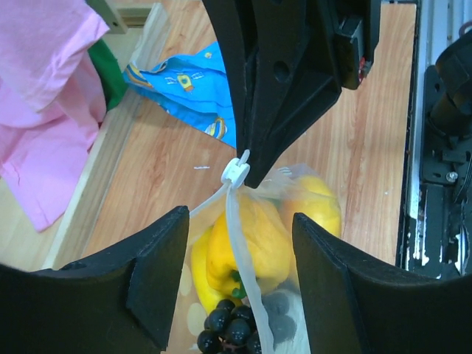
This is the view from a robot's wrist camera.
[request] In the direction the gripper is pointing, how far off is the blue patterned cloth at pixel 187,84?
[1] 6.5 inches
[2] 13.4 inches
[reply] 2
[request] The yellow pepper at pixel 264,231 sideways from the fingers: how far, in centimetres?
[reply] right by 2.0 centimetres
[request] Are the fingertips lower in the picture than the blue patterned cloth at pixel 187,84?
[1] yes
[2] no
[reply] 1
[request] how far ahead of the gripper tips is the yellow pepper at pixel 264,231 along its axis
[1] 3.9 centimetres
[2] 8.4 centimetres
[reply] 1
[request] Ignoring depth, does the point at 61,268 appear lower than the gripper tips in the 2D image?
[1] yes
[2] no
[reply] 1
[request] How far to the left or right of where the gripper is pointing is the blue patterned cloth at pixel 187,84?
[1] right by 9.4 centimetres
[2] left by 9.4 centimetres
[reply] 2
